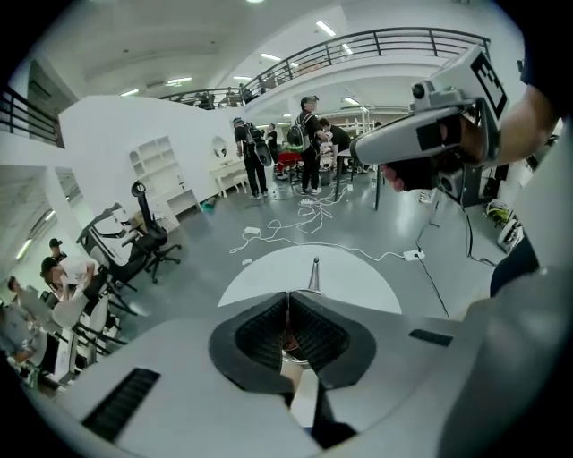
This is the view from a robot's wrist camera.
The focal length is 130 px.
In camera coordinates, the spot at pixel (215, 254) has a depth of 1.9 m.
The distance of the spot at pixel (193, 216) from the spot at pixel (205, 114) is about 3.4 m.
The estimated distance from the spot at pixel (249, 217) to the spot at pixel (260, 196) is 1.0 m.
